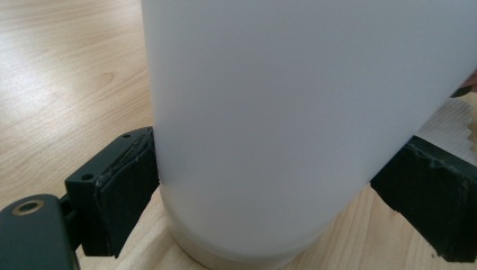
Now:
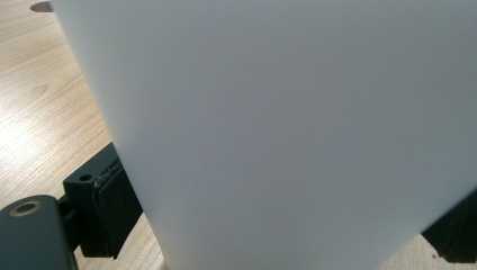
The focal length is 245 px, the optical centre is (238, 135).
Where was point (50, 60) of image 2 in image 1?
[118, 46]
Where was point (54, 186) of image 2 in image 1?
hidden
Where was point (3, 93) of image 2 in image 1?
[73, 75]
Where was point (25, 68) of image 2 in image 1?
[95, 50]
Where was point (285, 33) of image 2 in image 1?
out of view
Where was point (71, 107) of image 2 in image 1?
[136, 102]
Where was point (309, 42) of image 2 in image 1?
out of view
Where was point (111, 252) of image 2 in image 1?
on the gripper
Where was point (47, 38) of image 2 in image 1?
[117, 22]
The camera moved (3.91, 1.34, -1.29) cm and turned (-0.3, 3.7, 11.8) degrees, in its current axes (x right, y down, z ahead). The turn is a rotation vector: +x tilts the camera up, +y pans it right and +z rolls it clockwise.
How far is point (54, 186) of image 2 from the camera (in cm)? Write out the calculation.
Match in image 1: hidden, so can't triangulate
Estimated depth ~ 13.6 cm
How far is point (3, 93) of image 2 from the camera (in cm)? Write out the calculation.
Match in image 1: (73, 75)
Lens distortion: small
Without the rotation = (73, 75) rotated by (0.3, -3.7, -11.8) degrees = (39, 109)
Parallax in x = 39 - 3 = 36 px
Pixels from centre = 39 - 238 = -199 px
Depth = (focal length * move right - pixels from centre * move ahead) / parallax = (245 * 3.91 - (-199) * (-1.29)) / 36 = (957.95 - 256.71) / 36 = 701.24 / 36 = 19.5 cm
